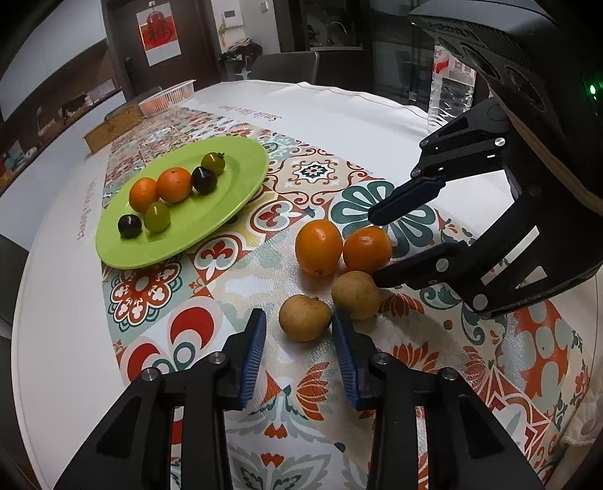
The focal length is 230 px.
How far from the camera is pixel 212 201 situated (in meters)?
0.211

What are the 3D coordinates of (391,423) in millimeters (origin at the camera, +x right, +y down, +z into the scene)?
(25, 45, 47)

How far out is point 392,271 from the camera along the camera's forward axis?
12.0 centimetres

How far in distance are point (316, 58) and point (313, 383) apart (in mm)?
755

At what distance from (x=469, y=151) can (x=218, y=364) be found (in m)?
0.159

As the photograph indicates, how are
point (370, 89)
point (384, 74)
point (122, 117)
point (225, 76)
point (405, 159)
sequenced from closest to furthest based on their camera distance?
point (405, 159), point (122, 117), point (384, 74), point (370, 89), point (225, 76)

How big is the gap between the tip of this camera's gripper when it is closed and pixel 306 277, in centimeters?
3.2

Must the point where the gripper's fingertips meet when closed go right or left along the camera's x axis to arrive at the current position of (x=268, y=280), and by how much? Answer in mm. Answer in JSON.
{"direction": "left", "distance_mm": 21}

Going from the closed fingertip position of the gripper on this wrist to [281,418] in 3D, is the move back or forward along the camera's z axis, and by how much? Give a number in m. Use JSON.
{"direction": "back", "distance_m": 0.028}

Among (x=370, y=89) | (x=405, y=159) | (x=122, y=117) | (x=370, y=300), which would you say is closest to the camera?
(x=370, y=300)

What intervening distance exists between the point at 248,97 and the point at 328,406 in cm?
67.6

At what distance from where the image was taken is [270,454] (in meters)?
0.089

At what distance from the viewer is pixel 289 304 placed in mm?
120

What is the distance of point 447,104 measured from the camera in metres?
0.219

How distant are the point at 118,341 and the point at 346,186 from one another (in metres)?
0.244

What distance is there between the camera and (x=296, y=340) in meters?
0.120

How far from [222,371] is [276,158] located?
0.243m

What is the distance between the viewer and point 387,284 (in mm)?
129

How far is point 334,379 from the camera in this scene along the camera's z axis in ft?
0.370

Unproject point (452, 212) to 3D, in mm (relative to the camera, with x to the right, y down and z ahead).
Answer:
(143, -40, 179)

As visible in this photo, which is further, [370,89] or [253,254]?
[370,89]

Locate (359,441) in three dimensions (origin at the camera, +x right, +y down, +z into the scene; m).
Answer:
(0.032, 0.096, 0.089)

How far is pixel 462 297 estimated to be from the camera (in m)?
0.084

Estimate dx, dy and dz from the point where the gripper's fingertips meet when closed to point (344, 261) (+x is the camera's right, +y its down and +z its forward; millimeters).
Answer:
(29, -31, 13)

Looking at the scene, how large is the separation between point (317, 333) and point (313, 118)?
1.148 ft

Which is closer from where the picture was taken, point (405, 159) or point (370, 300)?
point (370, 300)

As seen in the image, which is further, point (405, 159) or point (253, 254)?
point (405, 159)
